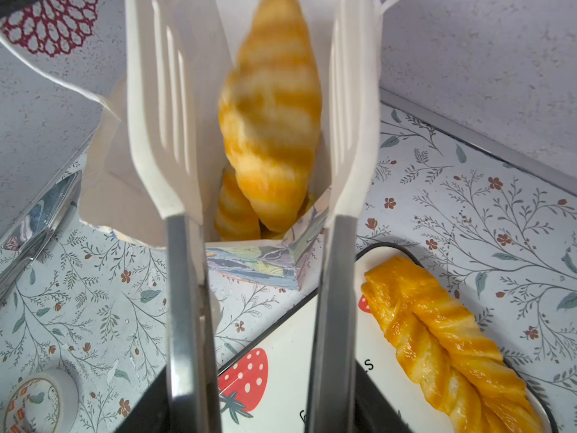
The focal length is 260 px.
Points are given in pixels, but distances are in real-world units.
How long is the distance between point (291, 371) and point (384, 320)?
5.14 inches

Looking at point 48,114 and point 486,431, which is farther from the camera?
point 48,114

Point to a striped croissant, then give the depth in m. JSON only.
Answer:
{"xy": [273, 113], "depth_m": 0.166}

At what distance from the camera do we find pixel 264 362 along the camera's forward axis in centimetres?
34.4

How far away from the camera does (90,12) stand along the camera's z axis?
0.413 meters

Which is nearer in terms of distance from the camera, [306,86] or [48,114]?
[306,86]

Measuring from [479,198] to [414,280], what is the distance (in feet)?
0.554

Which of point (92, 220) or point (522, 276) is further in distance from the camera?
point (522, 276)

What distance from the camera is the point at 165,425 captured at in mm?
59

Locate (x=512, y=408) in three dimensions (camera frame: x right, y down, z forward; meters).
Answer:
(0.223, 0.180, 0.293)

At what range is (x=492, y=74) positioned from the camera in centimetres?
37.7

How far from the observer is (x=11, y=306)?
38.3 centimetres

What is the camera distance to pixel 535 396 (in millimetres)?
318

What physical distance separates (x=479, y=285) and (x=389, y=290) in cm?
13.4

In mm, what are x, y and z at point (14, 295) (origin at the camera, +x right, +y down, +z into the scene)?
(-451, 121, 388)

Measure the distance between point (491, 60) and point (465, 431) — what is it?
1.344 ft

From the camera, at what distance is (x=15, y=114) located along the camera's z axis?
39.7 centimetres

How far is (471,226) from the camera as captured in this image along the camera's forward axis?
0.389 metres
